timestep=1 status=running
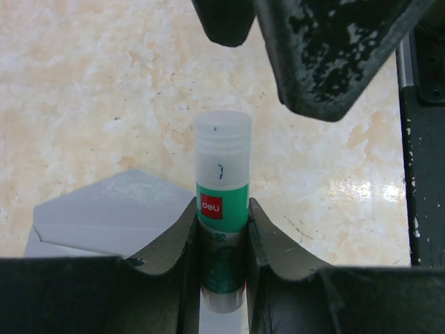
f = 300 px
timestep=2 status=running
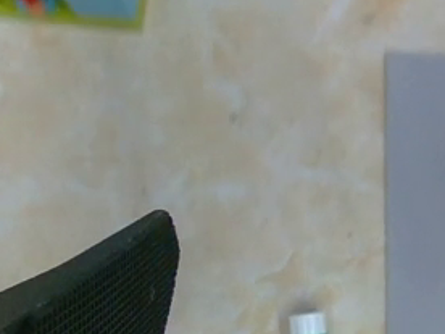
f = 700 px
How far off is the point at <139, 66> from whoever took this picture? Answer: Around 41.7 cm.
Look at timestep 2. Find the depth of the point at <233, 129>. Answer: Estimated at 40.7 cm.
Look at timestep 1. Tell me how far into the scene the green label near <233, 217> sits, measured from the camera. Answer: The green label near <233, 217> sits about 10.6 cm away.
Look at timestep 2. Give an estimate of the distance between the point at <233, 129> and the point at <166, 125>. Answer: Looks like 3.7 cm.
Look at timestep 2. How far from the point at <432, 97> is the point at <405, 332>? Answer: Best guess: 13.8 cm.
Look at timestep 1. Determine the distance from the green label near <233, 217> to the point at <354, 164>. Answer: About 22.2 cm apart.
